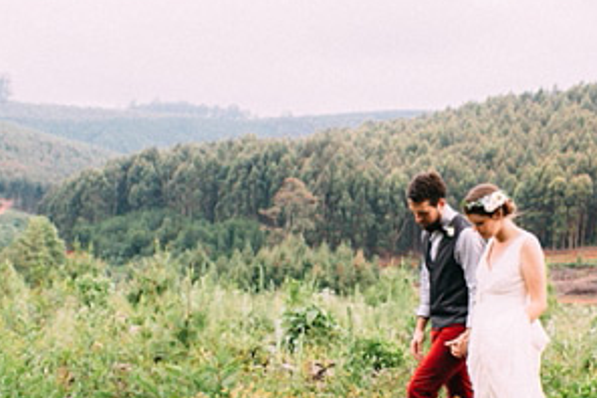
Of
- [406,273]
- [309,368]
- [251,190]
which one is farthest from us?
[251,190]

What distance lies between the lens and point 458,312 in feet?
15.9

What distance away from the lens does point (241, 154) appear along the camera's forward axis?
3127 inches

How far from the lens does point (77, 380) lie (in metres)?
5.07

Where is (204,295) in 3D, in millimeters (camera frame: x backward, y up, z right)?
(-7754, -1141, -1106)

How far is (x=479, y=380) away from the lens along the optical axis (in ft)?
14.4

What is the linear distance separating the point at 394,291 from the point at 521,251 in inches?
276

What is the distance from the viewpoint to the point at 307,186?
67.7 m

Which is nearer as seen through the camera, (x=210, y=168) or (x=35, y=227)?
(x=35, y=227)

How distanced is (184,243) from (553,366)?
64426 mm

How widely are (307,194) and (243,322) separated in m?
56.7

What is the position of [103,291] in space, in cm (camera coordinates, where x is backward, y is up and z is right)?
(-912, -129, -271)

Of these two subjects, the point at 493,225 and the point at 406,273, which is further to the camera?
the point at 406,273

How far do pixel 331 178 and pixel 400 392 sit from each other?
6089cm

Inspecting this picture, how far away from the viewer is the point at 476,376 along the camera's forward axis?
173 inches

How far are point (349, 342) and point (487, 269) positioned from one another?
280 cm

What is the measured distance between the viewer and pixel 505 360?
430 centimetres

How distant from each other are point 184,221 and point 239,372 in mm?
71964

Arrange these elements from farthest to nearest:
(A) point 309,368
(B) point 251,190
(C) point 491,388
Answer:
(B) point 251,190
(A) point 309,368
(C) point 491,388

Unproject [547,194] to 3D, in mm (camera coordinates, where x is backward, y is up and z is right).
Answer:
(-60426, 317, 22303)

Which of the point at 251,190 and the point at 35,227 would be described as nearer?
the point at 35,227

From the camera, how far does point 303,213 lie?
64.8 meters

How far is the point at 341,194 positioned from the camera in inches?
2495
